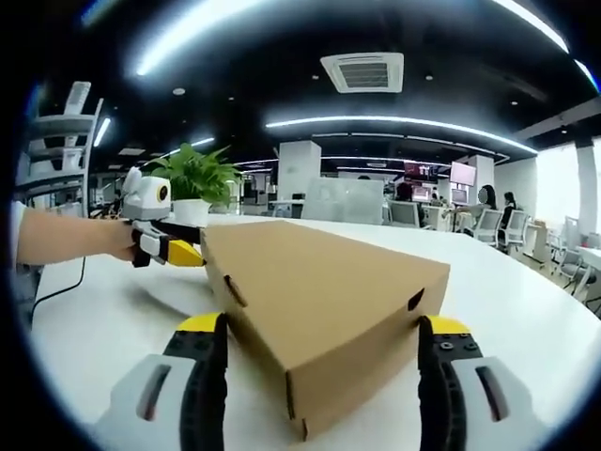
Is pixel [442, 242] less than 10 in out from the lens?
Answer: No.
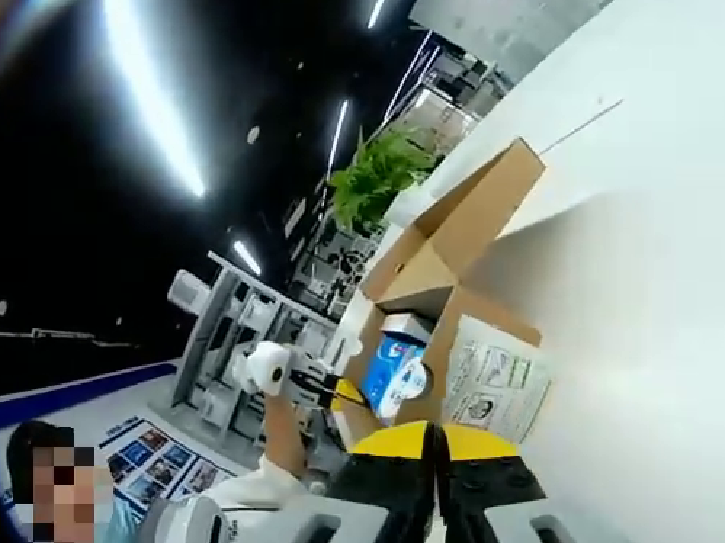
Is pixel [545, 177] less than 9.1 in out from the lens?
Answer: No.
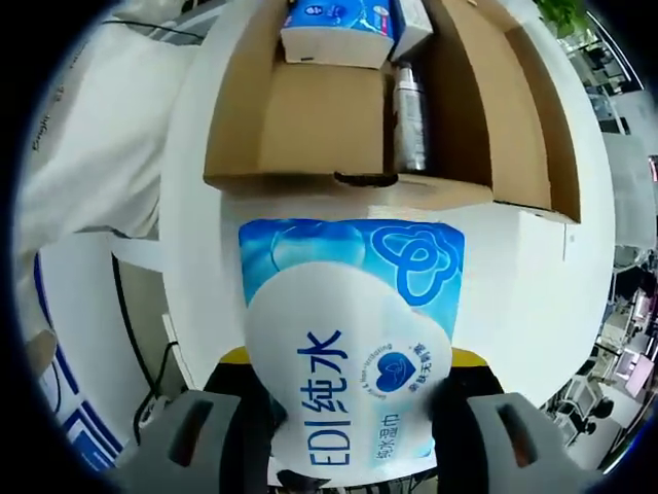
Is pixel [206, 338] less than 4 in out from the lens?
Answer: No.
